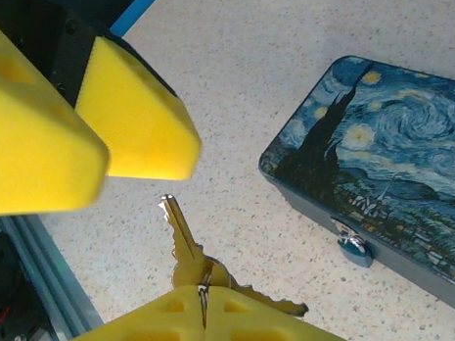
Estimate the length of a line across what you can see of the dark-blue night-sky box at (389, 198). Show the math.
Real size ≈ 15.3 cm
Edge pixels: (359, 265), (444, 77)
Apparent size = √((444 − 359)² + (265 − 77)²) = 206 px
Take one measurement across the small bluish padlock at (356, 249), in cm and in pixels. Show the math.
Real size ≈ 3.2 cm
Edge pixels: (340, 236), (371, 262)
Apparent size = √((371 − 340)² + (262 − 236)²) = 40 px
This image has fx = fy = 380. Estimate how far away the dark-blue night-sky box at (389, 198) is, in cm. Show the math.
Depth = focal length × real size / apparent size = 380 × 15.3 / 206 = 28.2 cm
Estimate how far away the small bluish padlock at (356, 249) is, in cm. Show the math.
Depth = focal length × real size / apparent size = 380 × 3.2 / 40 = 30.4 cm
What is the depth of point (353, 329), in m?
0.290
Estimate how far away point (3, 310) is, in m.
0.466
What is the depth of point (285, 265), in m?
0.341
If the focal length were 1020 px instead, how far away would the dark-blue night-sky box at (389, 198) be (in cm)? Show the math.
Depth = focal length × real size / apparent size = 1020 × 15.3 / 206 = 75.8 cm
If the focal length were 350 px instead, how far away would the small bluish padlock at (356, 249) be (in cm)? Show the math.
Depth = focal length × real size / apparent size = 350 × 3.2 / 40 = 28.0 cm
